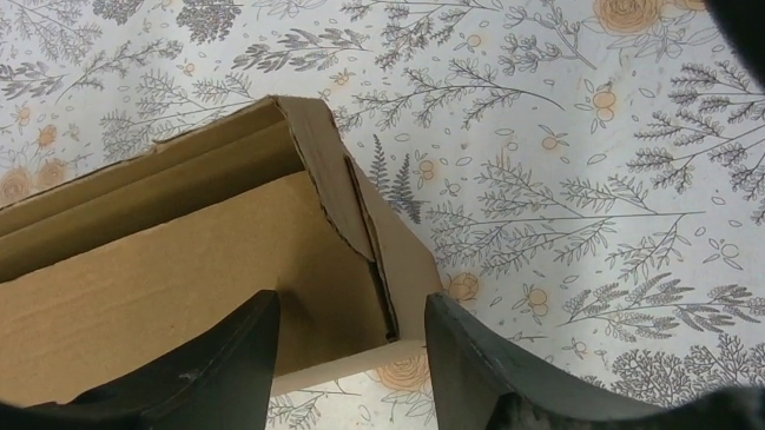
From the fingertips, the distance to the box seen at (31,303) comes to 117 millimeters.
